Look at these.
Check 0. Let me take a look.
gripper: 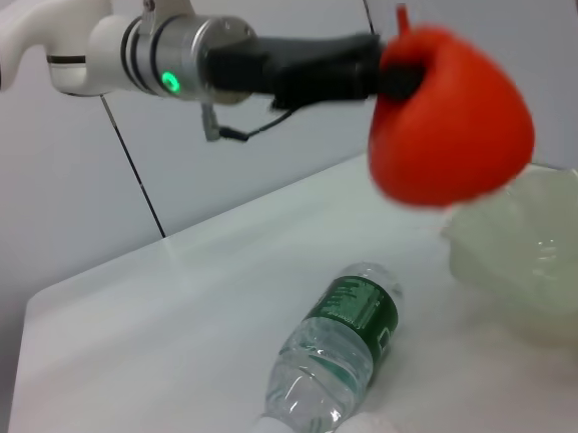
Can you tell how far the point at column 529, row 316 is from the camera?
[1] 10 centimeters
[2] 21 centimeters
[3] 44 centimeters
3
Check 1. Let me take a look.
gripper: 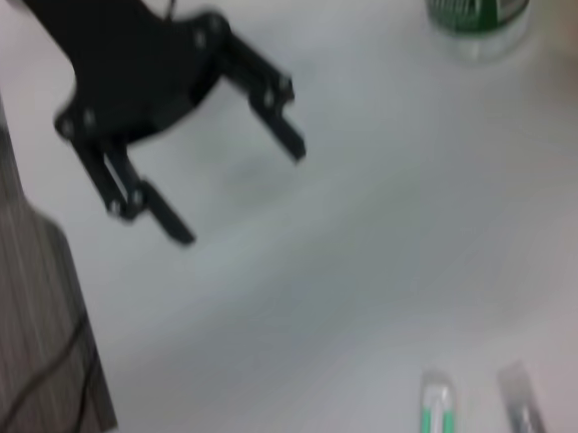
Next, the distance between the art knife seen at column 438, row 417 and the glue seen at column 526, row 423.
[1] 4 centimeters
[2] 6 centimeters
1
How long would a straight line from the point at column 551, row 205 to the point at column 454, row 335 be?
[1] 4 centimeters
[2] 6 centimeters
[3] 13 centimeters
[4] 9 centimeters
4
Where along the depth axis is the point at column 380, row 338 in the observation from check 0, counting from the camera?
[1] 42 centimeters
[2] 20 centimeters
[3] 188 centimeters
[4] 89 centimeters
1
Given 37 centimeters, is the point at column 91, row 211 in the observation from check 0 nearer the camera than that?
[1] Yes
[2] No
2
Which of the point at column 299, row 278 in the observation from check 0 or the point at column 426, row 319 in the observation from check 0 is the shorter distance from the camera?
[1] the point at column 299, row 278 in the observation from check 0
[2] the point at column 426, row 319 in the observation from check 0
2
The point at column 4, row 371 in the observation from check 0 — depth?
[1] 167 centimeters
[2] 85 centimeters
2
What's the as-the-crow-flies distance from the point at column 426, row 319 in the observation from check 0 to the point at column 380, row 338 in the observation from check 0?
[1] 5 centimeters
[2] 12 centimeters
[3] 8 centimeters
3
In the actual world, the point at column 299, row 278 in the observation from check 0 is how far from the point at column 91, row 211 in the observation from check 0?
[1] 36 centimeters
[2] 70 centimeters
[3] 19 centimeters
1
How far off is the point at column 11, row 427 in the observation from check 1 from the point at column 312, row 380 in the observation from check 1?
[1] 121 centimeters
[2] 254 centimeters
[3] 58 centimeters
1
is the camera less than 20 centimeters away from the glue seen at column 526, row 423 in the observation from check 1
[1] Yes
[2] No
2
